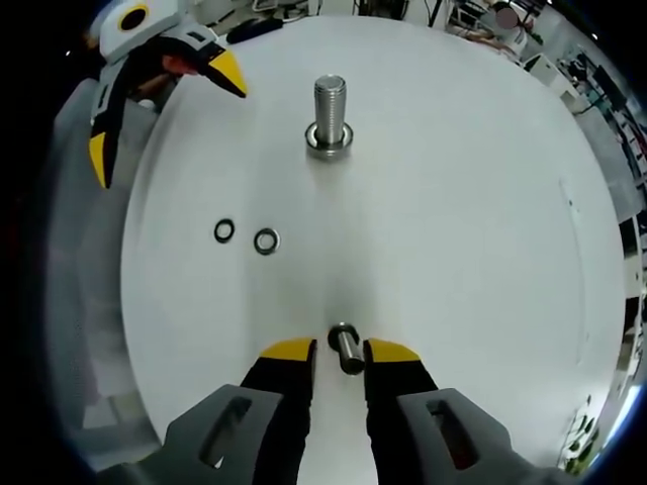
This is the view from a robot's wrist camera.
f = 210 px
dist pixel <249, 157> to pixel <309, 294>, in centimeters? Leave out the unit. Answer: 12.5
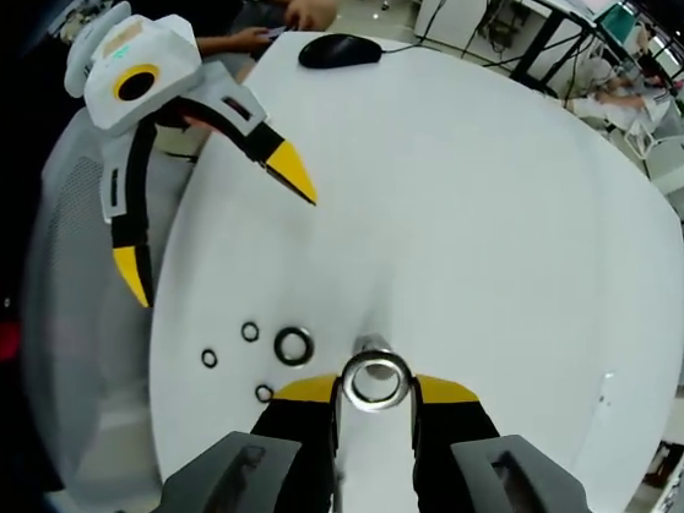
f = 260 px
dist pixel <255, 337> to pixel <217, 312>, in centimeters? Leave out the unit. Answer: 4.5
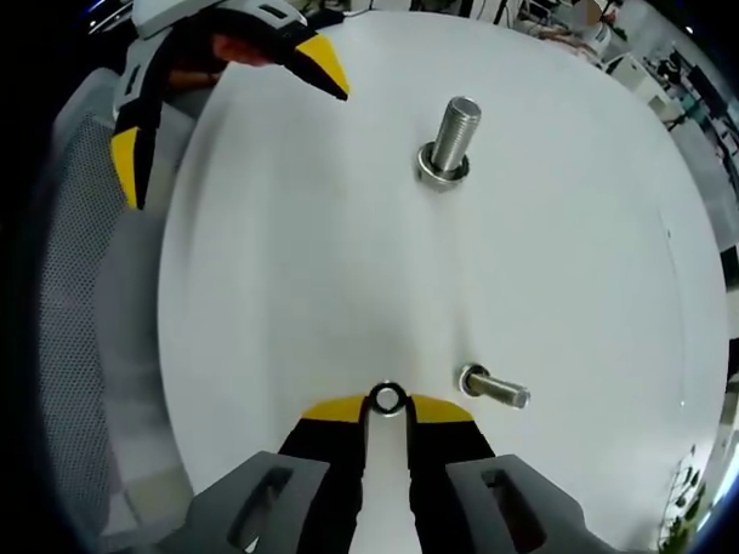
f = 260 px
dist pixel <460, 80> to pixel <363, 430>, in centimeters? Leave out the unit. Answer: 31.6
